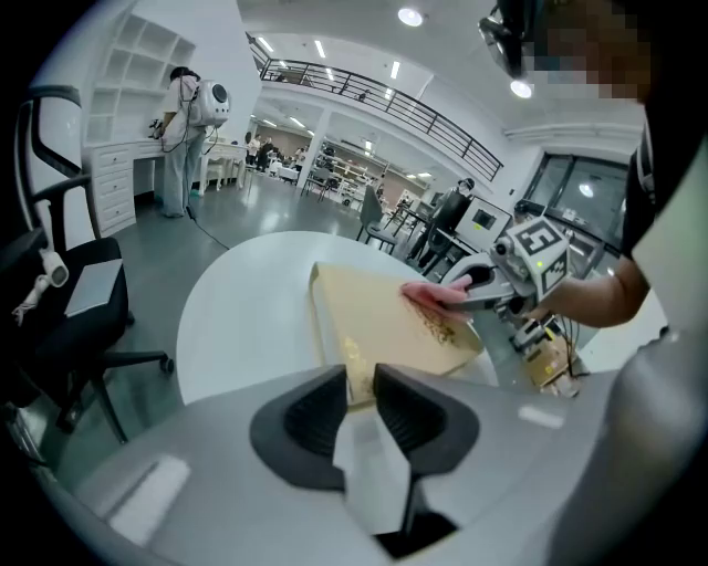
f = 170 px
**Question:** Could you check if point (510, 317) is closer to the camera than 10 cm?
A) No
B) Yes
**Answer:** A

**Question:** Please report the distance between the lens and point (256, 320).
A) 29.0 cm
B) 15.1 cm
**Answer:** B

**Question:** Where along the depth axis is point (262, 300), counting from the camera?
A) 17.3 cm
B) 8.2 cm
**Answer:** A

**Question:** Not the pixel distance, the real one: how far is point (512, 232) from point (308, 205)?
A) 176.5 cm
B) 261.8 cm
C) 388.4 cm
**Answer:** C

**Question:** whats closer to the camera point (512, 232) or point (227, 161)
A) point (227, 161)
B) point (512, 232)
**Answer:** B

